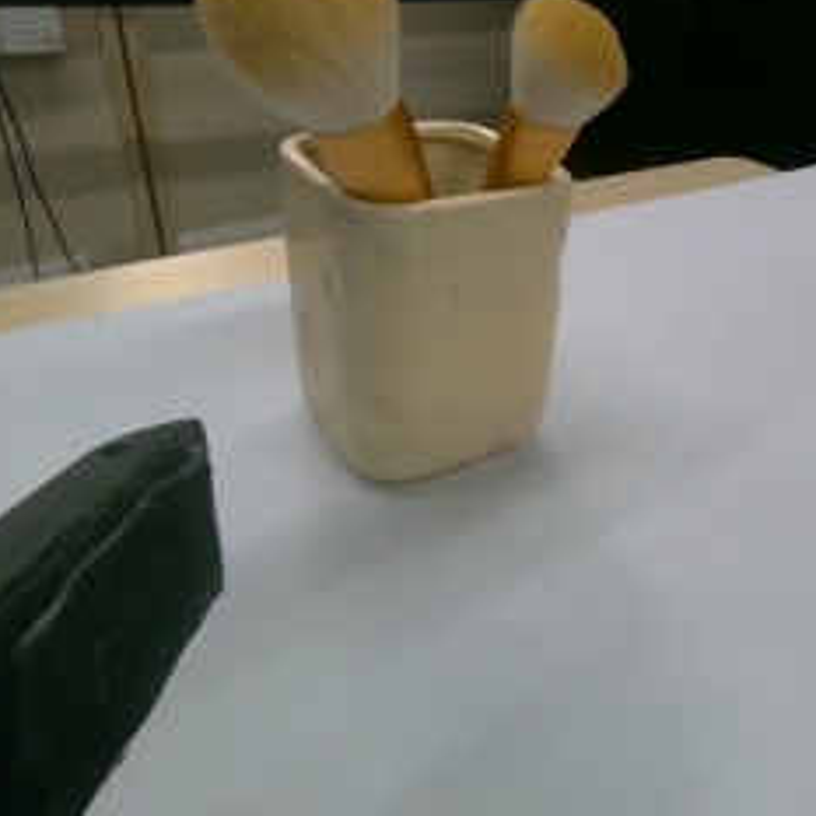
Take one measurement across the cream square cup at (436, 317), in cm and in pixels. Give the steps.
Real span ~ 13.0 cm
Edge pixels: (420, 124), (449, 466)
Span in pixels = sqrt((449 - 420)**2 + (466 - 124)**2) = 343 px
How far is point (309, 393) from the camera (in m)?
0.30
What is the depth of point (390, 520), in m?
0.27
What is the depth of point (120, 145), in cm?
130.9
